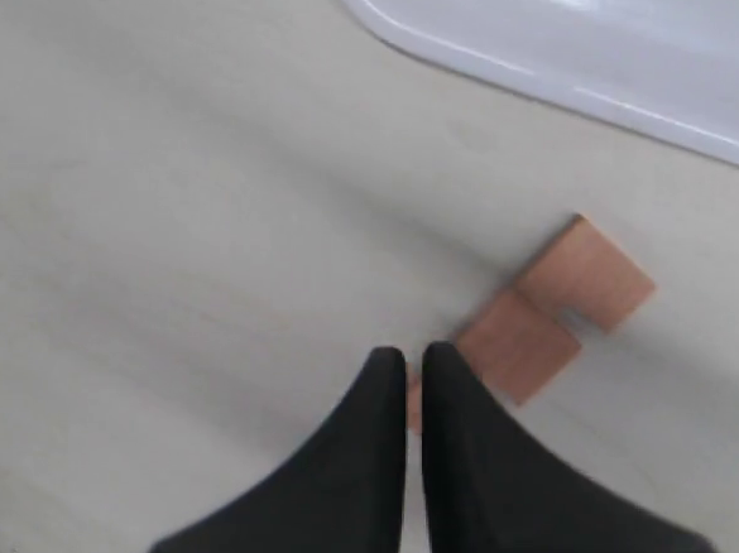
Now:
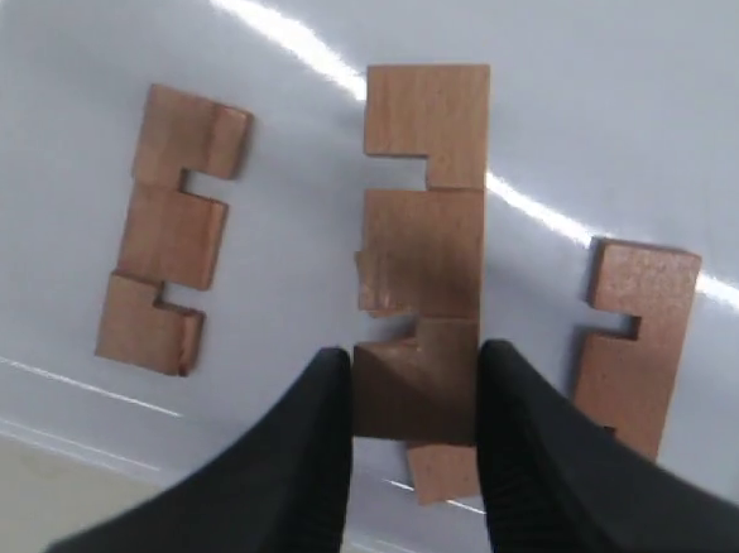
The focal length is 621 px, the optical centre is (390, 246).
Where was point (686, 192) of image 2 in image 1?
out of view
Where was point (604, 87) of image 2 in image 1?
out of view
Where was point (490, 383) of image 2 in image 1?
on the gripper
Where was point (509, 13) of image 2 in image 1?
out of view
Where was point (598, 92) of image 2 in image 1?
out of view
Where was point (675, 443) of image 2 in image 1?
out of view
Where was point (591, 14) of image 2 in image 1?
out of view
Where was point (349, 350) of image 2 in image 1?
on the gripper
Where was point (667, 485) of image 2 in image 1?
on the gripper
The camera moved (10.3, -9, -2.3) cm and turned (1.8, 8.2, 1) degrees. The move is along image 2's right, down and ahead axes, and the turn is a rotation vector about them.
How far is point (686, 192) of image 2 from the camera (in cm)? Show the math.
Match in image 1: out of view, so can't triangulate
Depth ≈ 16.6 cm
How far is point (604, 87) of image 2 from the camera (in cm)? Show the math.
Match in image 1: out of view, so can't triangulate
Depth ≈ 16.2 cm
